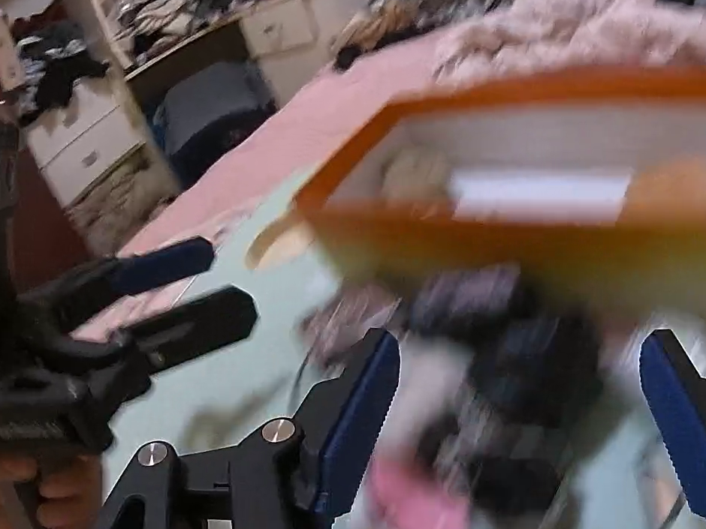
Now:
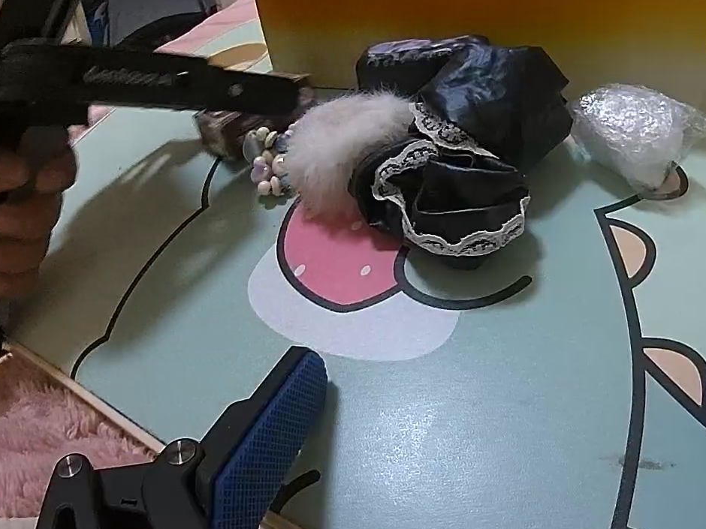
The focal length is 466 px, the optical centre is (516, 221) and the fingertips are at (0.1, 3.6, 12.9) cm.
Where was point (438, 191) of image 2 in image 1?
[490, 478]
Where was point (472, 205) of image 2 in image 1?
[517, 498]
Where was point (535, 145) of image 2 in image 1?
[573, 419]
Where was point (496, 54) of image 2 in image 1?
[531, 332]
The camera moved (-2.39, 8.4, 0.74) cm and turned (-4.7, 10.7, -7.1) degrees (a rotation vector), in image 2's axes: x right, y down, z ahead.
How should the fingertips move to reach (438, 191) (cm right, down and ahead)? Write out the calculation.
Match in image 1: (490, 478)
Lens distortion: too large to triangulate
Depth by eye ~ 13.7 cm
Right of the camera = (x - centre x) * depth / focal length = (438 - 516) * 13.7 / 466 = -2.3 cm
Down from the camera = (y - centre y) * depth / focal length = (191 - 221) * 13.7 / 466 = -0.9 cm
Offset = (right, down, depth) - fingertips = (-2.3, -0.9, 13.7) - (0.1, 3.6, 12.9) = (-2.4, -4.5, 0.8) cm
Between the fingers? no
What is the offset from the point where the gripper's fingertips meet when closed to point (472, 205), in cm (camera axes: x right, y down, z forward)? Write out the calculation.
Match in image 1: (517, 498)
Lens distortion: too large to triangulate
Depth by eye ~ 13.4 cm
Right of the camera = (x - centre x) * depth / focal length = (472 - 516) * 13.4 / 466 = -1.3 cm
Down from the camera = (y - centre y) * depth / focal length = (205 - 221) * 13.4 / 466 = -0.5 cm
Offset = (right, down, depth) - fingertips = (-1.3, -0.5, 13.4) - (0.1, 3.6, 12.9) = (-1.4, -4.1, 0.5) cm
Between the fingers? no
